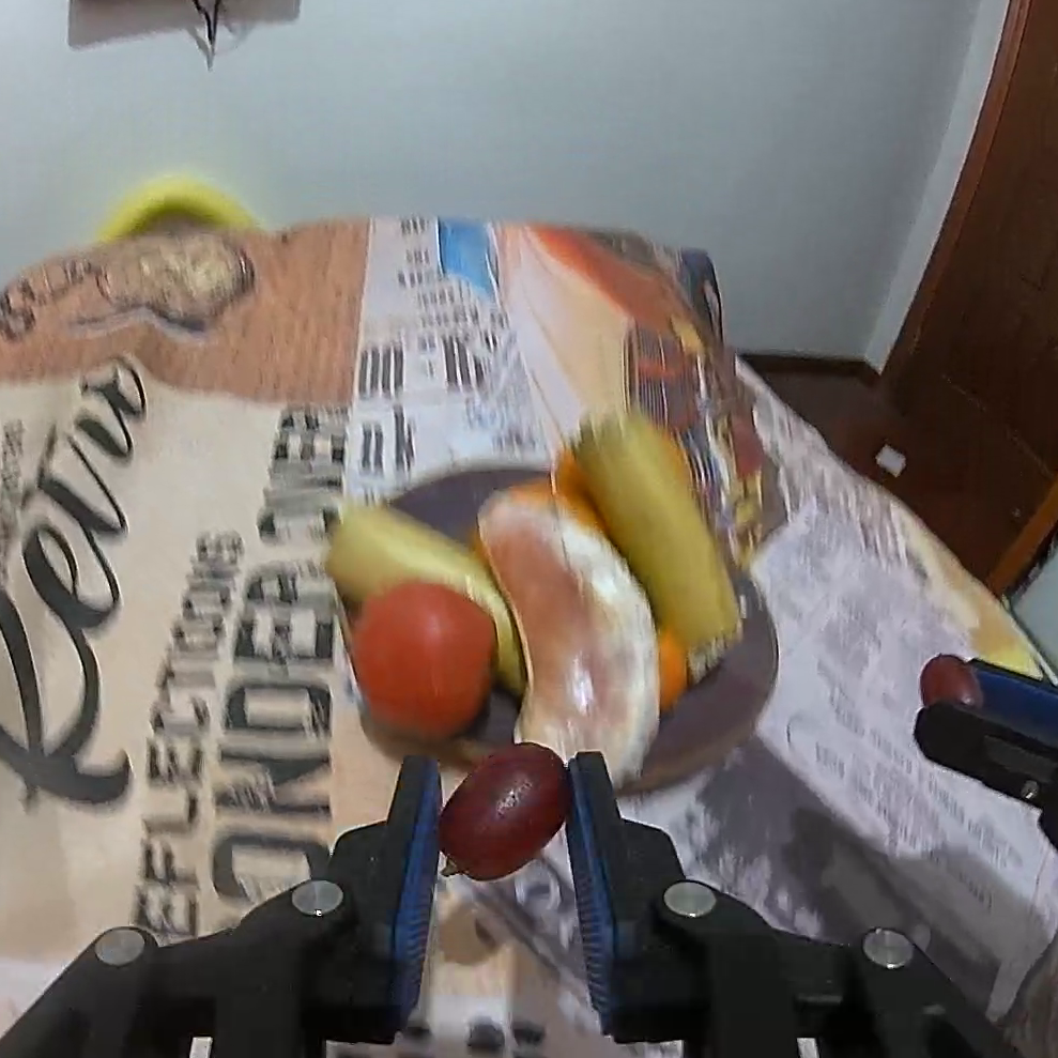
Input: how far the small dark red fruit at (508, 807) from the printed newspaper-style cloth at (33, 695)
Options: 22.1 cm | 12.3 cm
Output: 22.1 cm
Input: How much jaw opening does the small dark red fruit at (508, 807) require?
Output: 1.8 cm
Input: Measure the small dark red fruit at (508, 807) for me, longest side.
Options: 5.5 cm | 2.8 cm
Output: 2.8 cm
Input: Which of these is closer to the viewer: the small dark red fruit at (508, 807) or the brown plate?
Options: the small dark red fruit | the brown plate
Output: the small dark red fruit
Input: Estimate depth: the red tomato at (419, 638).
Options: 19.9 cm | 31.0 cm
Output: 19.9 cm
